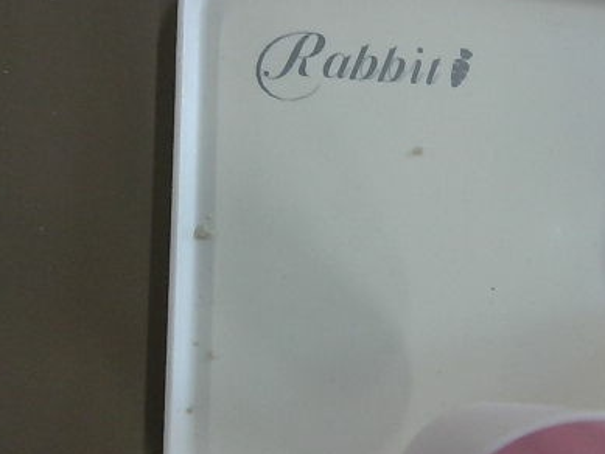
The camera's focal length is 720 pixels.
Input: Range to the surface at (131,86)? Round it.
Output: Around 26cm.
Input: What's the z-distance of the surface at (512,383) from the camera? Round it.
Output: Around 28cm.
Input: Depth reading at the surface at (206,39)? Round it.
Output: Around 27cm.
Input: Tell me how far into the scene the surface at (509,207) sits, measured from the camera. Round it.
Output: Around 29cm.
Input: Judge whether the surface at (531,350) lies more than 20cm away from the camera.
Output: Yep.
